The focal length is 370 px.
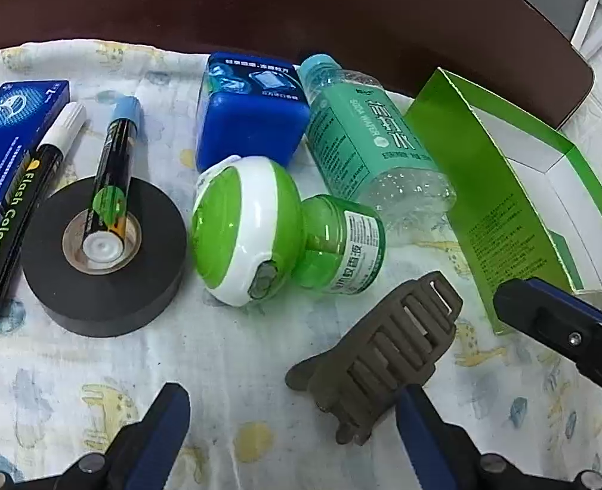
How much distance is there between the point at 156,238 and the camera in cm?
14.8

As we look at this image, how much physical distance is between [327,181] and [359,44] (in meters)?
0.133

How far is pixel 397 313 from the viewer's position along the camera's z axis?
0.470 ft

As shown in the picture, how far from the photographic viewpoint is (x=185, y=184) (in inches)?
7.57

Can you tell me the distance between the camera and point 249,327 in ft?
0.521

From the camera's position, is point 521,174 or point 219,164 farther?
point 521,174

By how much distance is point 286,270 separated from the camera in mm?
130

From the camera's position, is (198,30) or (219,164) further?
(198,30)

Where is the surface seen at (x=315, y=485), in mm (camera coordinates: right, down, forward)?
(6, 98, 127)

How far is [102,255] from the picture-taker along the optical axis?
11.4cm

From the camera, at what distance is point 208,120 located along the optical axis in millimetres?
172

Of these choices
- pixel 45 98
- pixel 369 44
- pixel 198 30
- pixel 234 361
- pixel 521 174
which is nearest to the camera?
pixel 234 361

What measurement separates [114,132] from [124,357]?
4.25 inches

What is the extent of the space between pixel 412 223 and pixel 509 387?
0.407 ft

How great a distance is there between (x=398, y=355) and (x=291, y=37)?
0.766 ft

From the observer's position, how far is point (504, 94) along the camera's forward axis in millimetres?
323

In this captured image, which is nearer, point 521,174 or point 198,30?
point 198,30

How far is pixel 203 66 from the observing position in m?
0.234

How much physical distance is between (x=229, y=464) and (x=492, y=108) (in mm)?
365

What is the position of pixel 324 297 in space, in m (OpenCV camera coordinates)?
(0.012, 0.026, 0.183)

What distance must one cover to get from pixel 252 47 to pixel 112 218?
192mm

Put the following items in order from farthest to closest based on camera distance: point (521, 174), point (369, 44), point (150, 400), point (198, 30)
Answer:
point (521, 174) > point (369, 44) > point (198, 30) > point (150, 400)

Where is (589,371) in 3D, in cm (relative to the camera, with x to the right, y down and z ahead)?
(10.3, 4.0, 9.4)
